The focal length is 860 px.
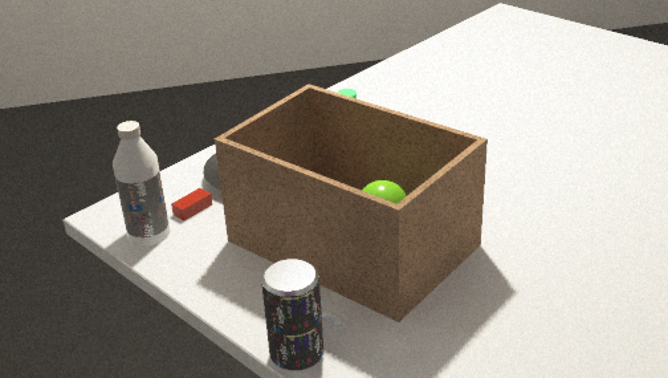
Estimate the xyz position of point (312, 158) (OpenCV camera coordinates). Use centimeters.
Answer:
(-3.4, -4.7, 133.1)

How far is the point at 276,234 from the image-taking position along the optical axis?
1.16 meters

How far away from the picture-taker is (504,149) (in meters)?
1.43

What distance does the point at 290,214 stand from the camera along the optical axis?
3.672ft

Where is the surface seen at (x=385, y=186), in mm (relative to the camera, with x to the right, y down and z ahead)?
(68, -4, 1149)

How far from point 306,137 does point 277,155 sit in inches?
2.64

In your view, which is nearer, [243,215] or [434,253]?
[434,253]

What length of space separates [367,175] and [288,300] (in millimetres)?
369

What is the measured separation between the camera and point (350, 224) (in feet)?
3.46

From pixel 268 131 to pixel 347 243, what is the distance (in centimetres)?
23.9

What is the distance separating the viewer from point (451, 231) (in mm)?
1119

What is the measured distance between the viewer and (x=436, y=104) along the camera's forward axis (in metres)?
1.57

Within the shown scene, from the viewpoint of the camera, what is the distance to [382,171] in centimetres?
125.3

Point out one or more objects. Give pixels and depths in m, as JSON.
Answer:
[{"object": "block", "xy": [191, 204], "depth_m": 1.289}, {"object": "can", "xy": [293, 315], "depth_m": 0.963}, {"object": "bottle", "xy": [139, 187], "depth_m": 1.186}]

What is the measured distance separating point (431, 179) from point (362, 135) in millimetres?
227

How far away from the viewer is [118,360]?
7.262 ft
